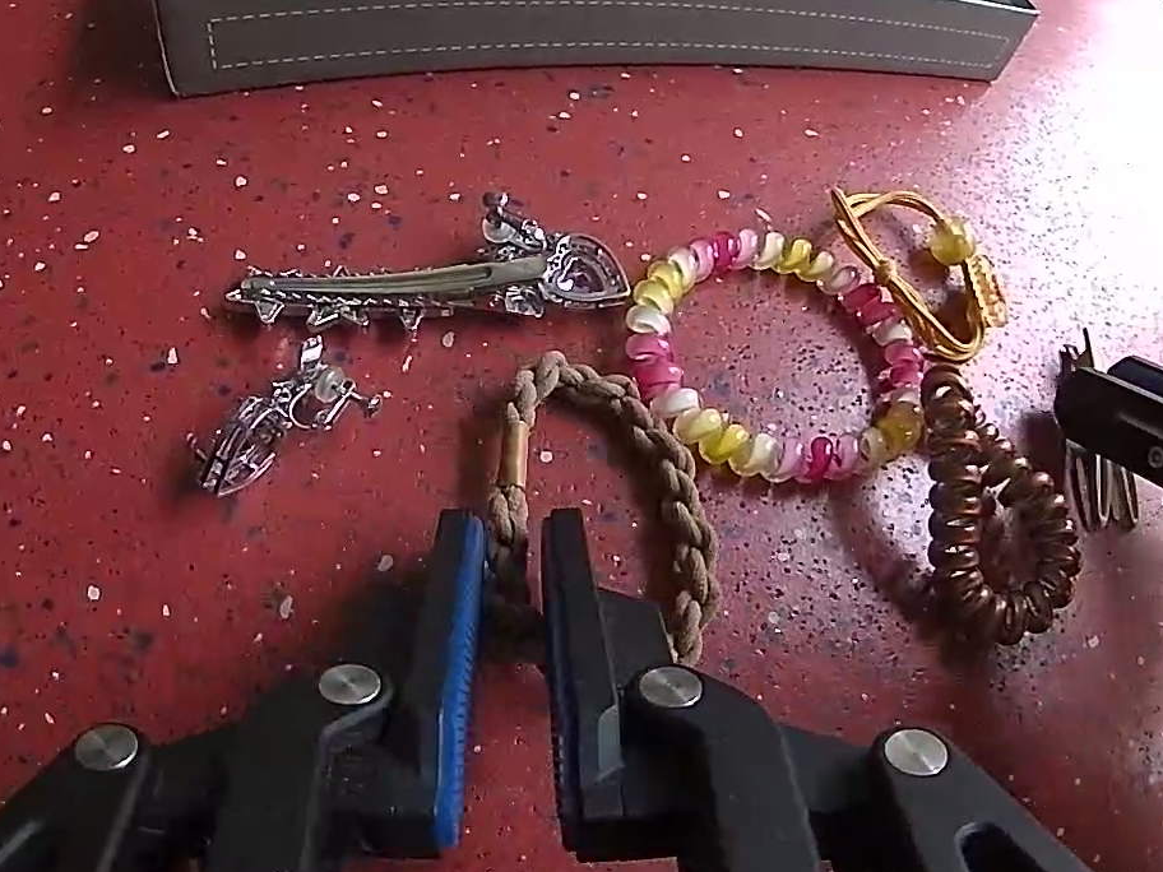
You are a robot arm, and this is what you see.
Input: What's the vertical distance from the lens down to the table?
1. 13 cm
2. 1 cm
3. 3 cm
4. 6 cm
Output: 1
